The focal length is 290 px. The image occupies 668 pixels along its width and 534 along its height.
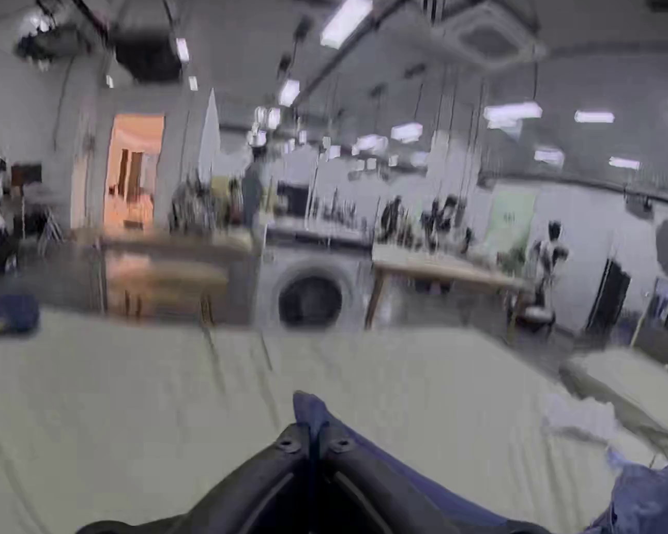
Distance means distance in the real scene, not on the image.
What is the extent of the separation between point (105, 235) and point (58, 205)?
4.832 meters

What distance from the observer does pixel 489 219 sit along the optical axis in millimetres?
5296

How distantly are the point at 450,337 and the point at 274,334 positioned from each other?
0.745 meters

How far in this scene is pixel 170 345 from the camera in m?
0.693

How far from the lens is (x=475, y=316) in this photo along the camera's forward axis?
148.72 inches

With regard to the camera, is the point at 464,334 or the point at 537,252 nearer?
the point at 464,334

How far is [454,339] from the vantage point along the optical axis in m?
1.160

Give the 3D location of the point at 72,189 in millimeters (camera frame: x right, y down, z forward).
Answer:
(-4741, -1593, 3873)

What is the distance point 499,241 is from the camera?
494.5 cm

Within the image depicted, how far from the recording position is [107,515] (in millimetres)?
214

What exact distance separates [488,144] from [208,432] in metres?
8.273

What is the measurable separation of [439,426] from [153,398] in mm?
640

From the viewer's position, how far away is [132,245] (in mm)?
1186

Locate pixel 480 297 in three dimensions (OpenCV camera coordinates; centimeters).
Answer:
(264.4, 50.3, 489.4)

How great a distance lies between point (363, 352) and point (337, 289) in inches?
27.74

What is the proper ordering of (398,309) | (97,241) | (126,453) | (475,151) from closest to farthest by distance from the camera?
(126,453), (97,241), (398,309), (475,151)

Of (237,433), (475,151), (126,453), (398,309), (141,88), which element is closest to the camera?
(126,453)

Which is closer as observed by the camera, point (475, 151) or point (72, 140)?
point (72, 140)

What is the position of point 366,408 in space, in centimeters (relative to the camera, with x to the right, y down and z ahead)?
(8.1, 32.6, 62.9)

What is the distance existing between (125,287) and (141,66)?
16.602 ft

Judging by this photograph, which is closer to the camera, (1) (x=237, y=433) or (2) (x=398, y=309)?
(1) (x=237, y=433)

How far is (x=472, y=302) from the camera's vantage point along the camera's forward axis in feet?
14.995

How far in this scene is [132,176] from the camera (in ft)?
16.266
